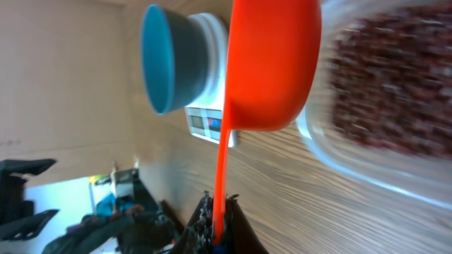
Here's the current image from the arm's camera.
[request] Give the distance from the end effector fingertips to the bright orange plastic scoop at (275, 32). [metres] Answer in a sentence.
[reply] The straight-line distance between the gripper tips and the bright orange plastic scoop at (275, 32) is 0.074 m.
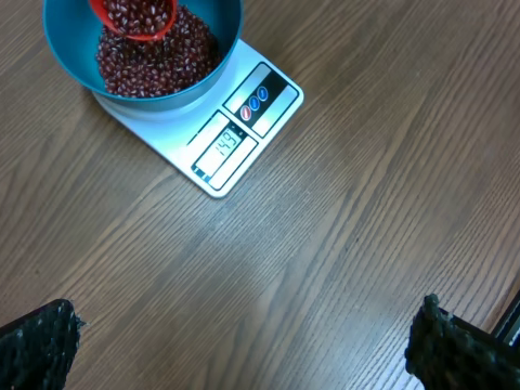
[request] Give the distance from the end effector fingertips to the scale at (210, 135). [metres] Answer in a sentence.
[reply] The straight-line distance between the gripper tips and the scale at (210, 135) is 0.288 m.
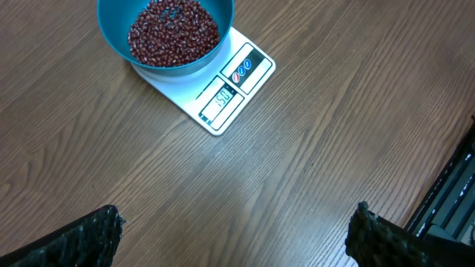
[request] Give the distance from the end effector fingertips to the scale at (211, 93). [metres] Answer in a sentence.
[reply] The straight-line distance between the gripper tips and the scale at (211, 93) is 0.288 m.
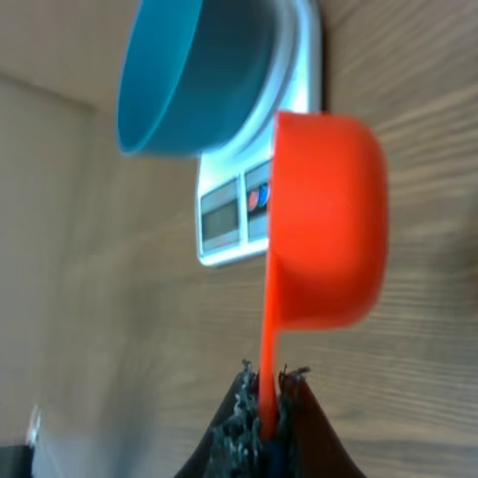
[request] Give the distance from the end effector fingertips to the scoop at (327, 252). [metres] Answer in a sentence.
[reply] The straight-line distance between the gripper tips and the scoop at (327, 252) is 0.034 m.
